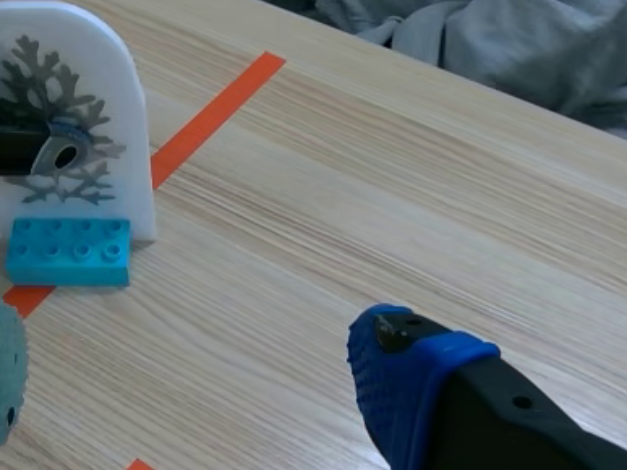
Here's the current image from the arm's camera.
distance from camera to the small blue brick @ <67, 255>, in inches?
That's 13.4 in.
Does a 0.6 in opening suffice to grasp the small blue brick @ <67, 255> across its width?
Nope.
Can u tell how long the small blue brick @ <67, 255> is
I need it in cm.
I'd put the small blue brick @ <67, 255> at 6.6 cm.
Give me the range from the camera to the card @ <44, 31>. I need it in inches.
About 10.1 in.
